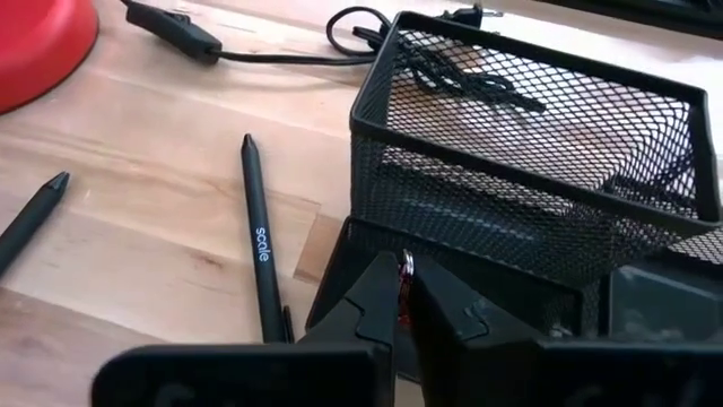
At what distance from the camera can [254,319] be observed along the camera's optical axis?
17.6 cm

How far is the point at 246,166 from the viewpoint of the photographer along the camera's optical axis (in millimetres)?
209

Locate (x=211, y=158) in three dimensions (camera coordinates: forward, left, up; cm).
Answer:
(21.8, 9.3, 2.7)

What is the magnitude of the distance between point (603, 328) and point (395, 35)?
0.17 m

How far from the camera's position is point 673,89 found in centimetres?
12.0

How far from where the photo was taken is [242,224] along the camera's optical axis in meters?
0.20

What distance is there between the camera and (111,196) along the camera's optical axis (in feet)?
0.66

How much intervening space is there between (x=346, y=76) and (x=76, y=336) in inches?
8.40

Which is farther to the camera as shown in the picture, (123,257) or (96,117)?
(96,117)

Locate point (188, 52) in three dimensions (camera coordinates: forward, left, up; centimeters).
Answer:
(24.3, 12.0, 10.1)

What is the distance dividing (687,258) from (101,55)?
1.283 feet

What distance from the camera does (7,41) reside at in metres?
0.22

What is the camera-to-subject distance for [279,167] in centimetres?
21.8

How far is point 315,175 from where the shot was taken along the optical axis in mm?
217

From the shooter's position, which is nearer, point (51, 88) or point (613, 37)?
point (51, 88)

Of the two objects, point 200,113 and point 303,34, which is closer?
point 200,113

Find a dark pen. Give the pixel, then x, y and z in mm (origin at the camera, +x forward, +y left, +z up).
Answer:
(259, 244), at (186, 55, -20)

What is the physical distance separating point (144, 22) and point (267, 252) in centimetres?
18.4
